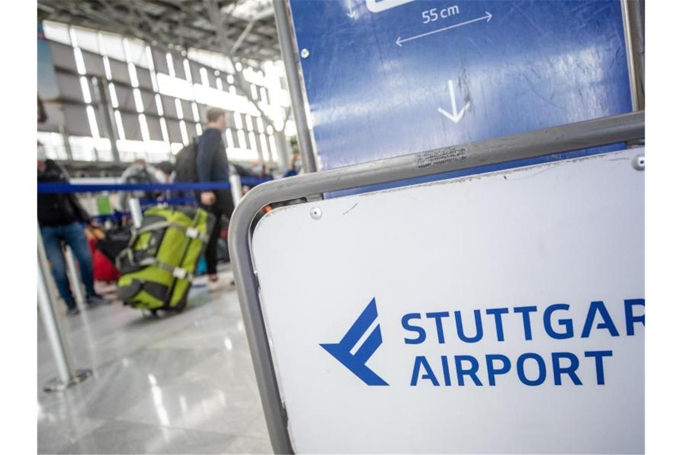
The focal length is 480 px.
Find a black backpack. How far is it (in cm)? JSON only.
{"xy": [187, 163], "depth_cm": 422.8}
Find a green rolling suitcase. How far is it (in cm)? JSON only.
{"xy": [162, 257], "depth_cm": 350.7}
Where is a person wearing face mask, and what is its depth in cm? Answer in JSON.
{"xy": [214, 173], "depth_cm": 417.3}
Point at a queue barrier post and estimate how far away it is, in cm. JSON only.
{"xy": [55, 330], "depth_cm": 252.3}
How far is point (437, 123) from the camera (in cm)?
176.1
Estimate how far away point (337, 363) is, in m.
1.363
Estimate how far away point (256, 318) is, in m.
1.373
